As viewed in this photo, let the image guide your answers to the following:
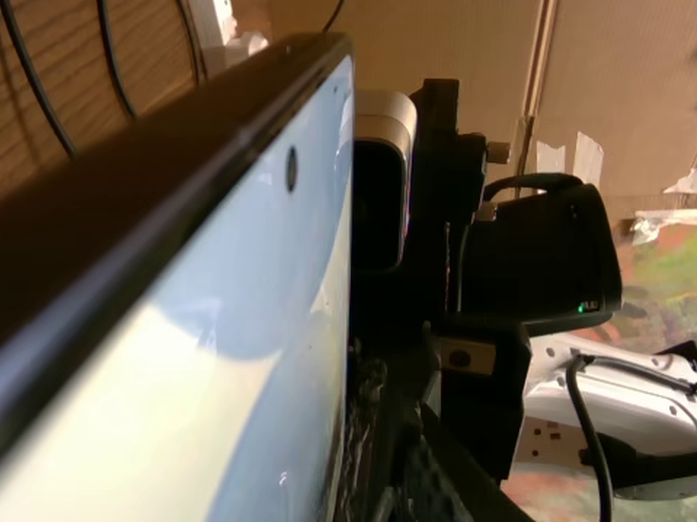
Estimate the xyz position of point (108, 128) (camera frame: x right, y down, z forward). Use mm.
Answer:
(-150, -83, 284)

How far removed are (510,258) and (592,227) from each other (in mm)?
33

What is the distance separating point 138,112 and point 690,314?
129.0 centimetres

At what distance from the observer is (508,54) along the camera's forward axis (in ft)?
2.691

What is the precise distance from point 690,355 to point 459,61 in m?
0.625

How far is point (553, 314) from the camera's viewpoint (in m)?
0.198

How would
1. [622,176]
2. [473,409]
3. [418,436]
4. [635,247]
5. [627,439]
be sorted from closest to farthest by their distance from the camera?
1. [418,436]
2. [473,409]
3. [627,439]
4. [622,176]
5. [635,247]

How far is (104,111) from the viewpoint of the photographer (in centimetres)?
28.0

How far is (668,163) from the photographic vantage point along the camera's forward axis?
0.937 meters

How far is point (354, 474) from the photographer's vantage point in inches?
4.14

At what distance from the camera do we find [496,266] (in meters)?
0.200

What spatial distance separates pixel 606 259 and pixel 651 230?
994 mm

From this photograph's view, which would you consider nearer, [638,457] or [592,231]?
[592,231]

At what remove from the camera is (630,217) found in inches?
39.89

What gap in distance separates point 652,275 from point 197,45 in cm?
108.5

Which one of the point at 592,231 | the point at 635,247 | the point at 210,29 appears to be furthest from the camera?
the point at 635,247

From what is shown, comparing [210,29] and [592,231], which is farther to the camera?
[210,29]

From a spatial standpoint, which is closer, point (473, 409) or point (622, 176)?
point (473, 409)

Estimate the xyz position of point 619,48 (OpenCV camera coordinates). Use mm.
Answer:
(444, -351, 810)

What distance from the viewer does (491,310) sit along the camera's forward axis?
20.0 cm

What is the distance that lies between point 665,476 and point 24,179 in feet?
1.422

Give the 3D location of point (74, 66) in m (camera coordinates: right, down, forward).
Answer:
(-0.154, -0.110, 0.252)

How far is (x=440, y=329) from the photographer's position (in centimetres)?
14.9
